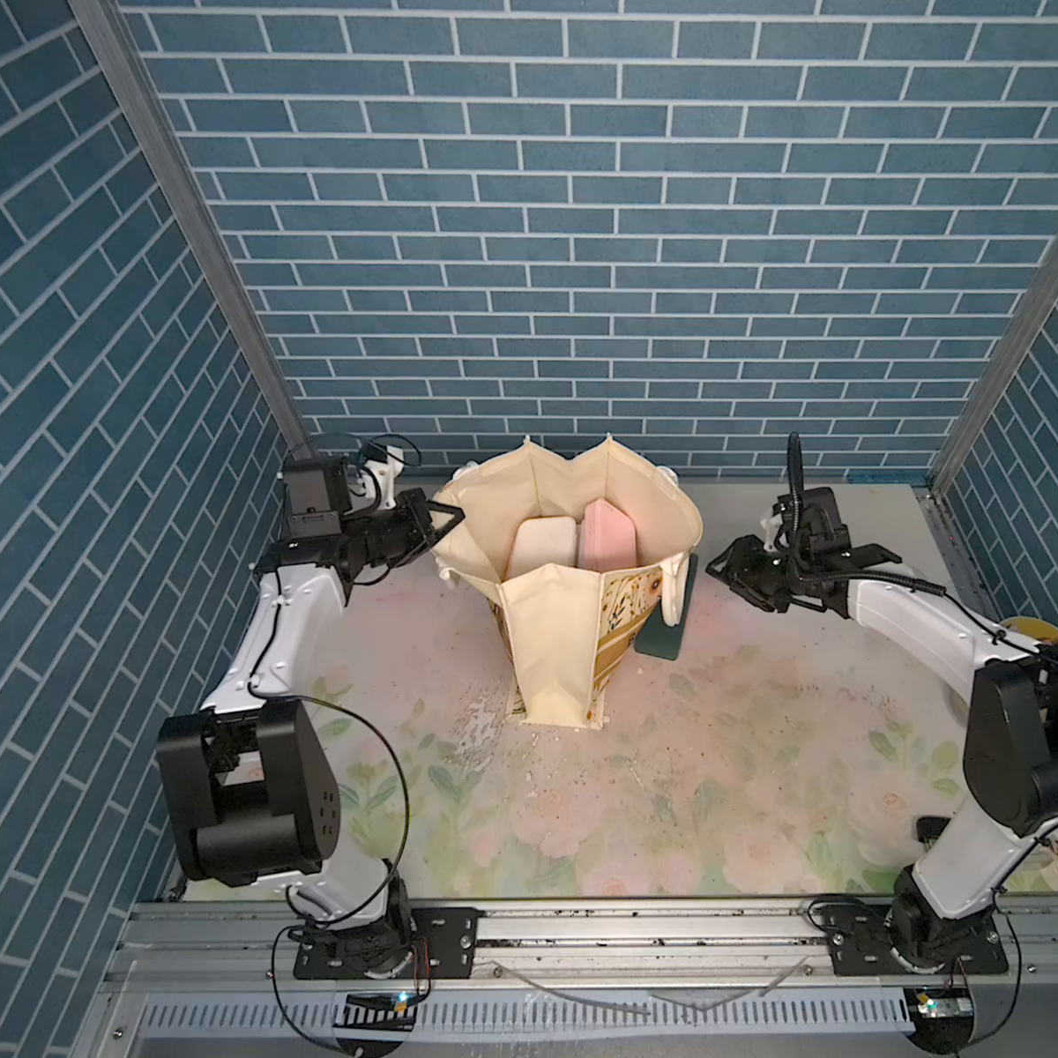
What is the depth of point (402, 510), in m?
0.757
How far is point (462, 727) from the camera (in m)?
0.925
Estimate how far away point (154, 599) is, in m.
0.812
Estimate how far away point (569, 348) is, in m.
1.055
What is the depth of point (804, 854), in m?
0.822
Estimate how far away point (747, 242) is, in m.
0.916
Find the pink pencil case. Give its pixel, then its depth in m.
(607, 534), 0.929 m
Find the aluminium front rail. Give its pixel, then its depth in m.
(167, 974), 0.743 m
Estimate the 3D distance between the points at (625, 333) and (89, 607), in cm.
78.5
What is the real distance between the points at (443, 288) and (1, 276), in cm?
50.4
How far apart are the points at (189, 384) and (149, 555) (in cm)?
24.8
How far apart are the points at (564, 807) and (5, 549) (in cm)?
66.1
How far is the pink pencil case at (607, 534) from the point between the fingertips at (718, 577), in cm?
16.9
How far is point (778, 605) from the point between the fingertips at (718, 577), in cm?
10.7
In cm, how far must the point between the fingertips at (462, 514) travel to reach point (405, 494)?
11.1
